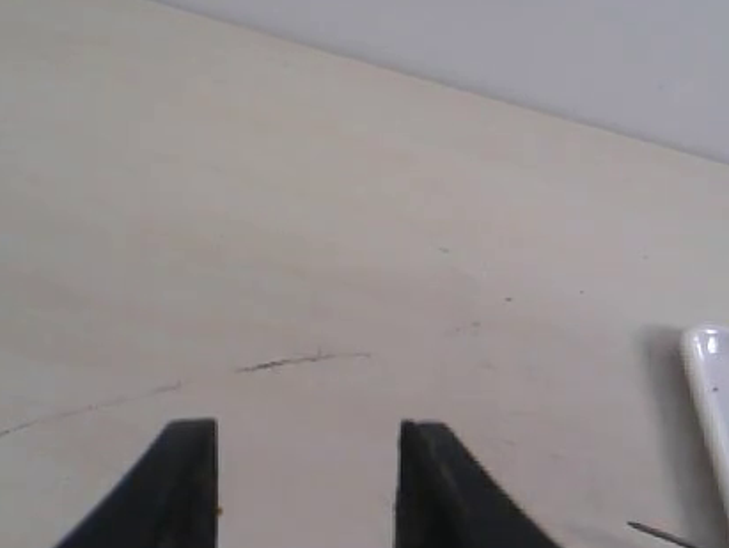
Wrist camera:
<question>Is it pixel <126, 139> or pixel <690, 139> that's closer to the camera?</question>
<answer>Pixel <126, 139></answer>
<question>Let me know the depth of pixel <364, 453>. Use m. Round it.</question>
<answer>0.36 m</answer>
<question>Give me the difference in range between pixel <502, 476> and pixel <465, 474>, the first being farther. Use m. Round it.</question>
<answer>0.27 m</answer>
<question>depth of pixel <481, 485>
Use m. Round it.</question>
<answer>0.10 m</answer>
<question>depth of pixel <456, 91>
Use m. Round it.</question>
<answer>0.68 m</answer>
